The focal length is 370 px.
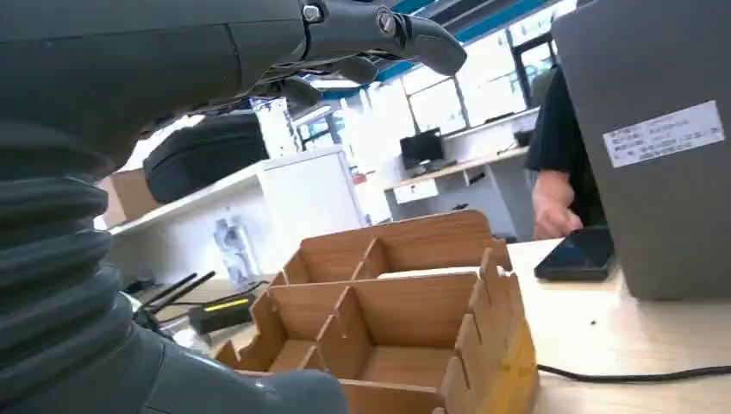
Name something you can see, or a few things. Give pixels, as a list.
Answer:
- box [405, 311]

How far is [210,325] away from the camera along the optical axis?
0.586 m
